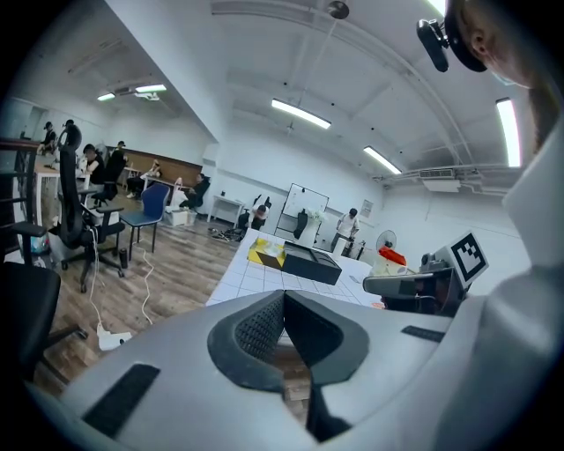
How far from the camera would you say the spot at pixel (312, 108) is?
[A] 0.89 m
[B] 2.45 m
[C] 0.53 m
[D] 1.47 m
[B]
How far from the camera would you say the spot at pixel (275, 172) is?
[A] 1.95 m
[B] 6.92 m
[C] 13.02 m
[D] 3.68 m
[D]
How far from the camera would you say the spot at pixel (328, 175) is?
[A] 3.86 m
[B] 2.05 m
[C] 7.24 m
[A]
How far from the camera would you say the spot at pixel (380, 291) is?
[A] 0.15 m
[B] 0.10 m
[A]
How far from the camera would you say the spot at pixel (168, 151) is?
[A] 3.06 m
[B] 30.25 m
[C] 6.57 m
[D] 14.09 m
[A]
